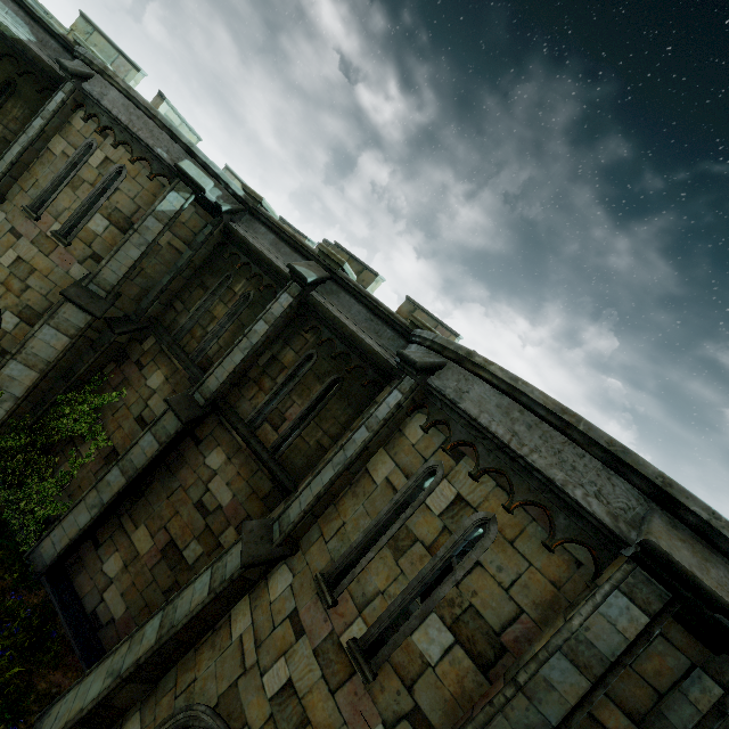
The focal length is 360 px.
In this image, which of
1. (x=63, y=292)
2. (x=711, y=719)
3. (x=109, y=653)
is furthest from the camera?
(x=63, y=292)

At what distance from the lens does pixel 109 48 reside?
13.5 meters

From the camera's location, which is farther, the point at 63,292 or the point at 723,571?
the point at 63,292

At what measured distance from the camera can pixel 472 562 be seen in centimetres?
463

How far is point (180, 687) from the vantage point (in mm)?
6031

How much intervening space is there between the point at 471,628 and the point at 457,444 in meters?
2.24

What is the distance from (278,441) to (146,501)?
3.75 metres

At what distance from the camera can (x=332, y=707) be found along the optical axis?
15.5 ft

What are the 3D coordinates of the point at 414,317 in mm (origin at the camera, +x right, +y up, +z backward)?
(1114, 1063, -8195)

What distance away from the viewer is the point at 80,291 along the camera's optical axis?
9594 millimetres

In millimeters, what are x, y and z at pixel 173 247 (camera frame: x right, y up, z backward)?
(-5439, 3328, -10391)

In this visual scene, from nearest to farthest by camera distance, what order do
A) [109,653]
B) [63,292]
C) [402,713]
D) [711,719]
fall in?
[711,719] → [402,713] → [109,653] → [63,292]

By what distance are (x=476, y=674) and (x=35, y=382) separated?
11.7 metres

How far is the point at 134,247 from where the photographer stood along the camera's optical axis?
9.82m

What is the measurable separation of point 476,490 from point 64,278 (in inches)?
453

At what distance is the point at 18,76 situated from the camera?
10539 mm

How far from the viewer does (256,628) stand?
19.2 feet

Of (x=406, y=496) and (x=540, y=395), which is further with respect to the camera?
(x=406, y=496)

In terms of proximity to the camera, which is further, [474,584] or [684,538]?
[474,584]

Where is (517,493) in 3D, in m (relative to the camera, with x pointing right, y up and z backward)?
(1.96, -1.65, -4.66)

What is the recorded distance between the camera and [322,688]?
4875 mm

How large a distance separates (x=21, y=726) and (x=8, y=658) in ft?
4.02

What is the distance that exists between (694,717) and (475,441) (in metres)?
3.37
